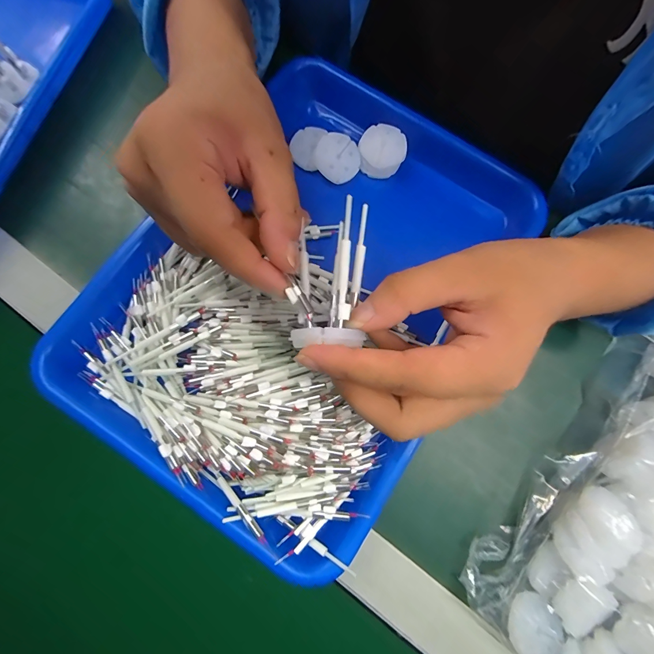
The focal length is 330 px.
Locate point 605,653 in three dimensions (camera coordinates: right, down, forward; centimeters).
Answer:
(17.2, 20.1, 20.6)

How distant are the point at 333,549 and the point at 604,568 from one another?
0.542 feet

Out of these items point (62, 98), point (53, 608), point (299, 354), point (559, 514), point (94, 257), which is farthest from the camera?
point (53, 608)

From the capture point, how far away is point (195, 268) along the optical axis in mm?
248

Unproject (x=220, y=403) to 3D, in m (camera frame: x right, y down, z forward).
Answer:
(-0.069, 0.050, 0.217)

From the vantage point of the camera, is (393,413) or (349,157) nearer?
(393,413)

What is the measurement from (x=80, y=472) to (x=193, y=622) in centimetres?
35.6

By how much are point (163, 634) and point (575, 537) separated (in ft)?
2.378

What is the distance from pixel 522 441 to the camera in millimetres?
255

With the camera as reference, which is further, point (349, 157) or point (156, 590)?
point (156, 590)

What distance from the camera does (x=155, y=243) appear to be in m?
0.250

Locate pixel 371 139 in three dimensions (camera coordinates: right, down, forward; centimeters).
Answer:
(3.7, -15.5, 27.5)

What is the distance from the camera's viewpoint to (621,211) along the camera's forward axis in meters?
0.222

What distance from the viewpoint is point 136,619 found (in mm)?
604

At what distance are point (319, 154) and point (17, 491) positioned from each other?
2.531 feet

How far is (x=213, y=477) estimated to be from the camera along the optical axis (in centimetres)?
21.8

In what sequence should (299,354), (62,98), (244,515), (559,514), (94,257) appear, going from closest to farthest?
(299,354) → (244,515) → (559,514) → (94,257) → (62,98)

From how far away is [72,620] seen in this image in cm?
57.7

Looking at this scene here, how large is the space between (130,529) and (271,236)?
0.780 m

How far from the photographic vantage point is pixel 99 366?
234 mm

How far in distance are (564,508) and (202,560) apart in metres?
0.706

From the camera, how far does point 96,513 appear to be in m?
0.658
